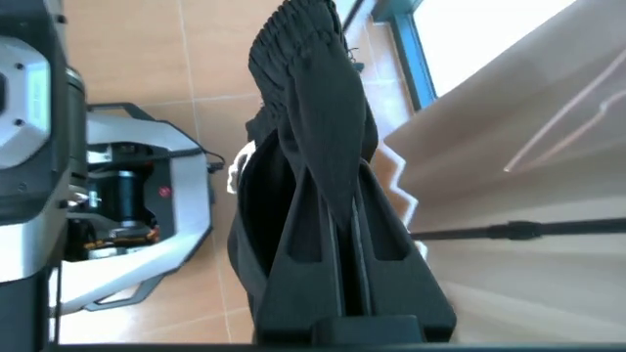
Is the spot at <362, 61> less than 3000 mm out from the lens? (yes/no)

Yes.

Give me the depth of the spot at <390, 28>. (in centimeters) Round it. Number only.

154

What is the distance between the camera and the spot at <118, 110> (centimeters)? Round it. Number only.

104

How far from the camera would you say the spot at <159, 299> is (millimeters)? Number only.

1025

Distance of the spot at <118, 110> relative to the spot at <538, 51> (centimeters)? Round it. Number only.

121

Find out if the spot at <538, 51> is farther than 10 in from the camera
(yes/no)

Yes.

